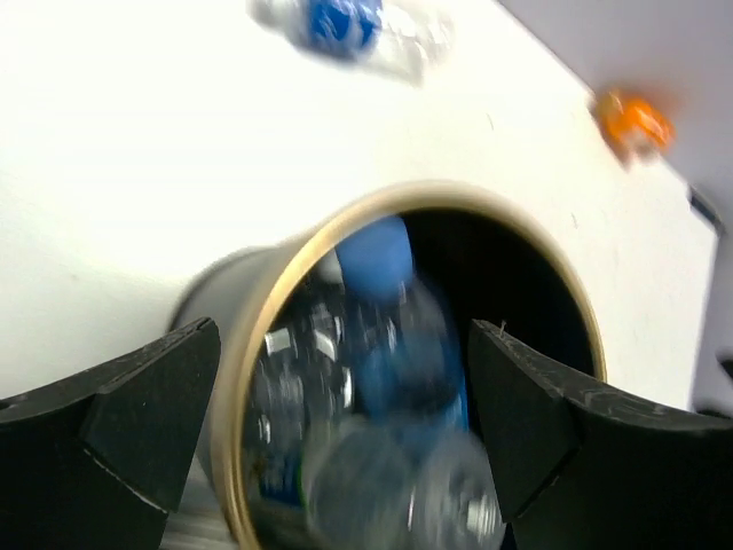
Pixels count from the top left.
Question: How much deeper does the spot at [160, 28] sit in the image than the spot at [543, 246]? No need to be exact.
Answer: 18 centimetres.

Question: How much deeper does the spot at [427, 170] sit in the image than the spot at [140, 392]? No need to be exact.
Answer: 46 centimetres.

Question: How much deeper does the spot at [298, 39] sit in the image than the spot at [471, 501]? No need to be exact.
Answer: 28 centimetres.

